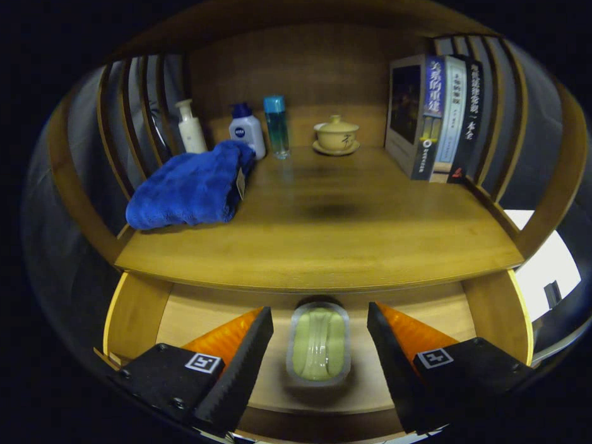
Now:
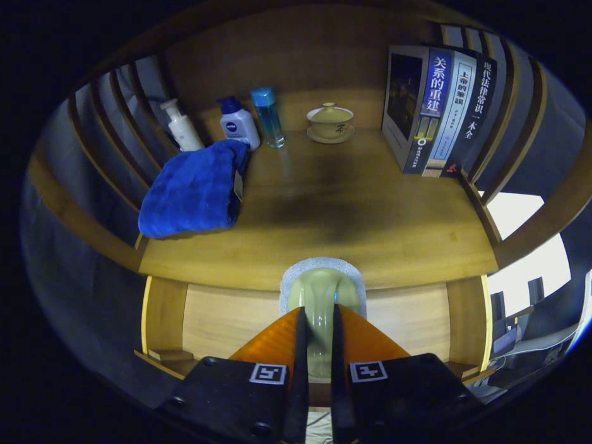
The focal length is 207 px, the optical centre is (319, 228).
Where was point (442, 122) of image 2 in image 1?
[444, 122]
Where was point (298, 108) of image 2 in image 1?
[306, 124]
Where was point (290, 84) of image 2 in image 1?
[300, 99]
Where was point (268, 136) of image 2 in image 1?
[275, 147]
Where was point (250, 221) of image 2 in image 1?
[248, 218]
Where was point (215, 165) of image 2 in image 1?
[220, 155]
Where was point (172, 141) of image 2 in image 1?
[179, 141]
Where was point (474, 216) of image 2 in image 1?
[487, 215]
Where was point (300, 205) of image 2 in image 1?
[304, 203]
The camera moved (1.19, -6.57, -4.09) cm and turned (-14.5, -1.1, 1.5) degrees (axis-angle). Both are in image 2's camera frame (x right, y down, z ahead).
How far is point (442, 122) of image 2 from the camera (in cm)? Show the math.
In image 1: (444, 122)
Lens distortion: too large to triangulate
Depth: about 20.6 cm
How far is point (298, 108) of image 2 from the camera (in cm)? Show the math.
In image 1: (306, 124)
Lens distortion: too large to triangulate
Depth: about 35.4 cm
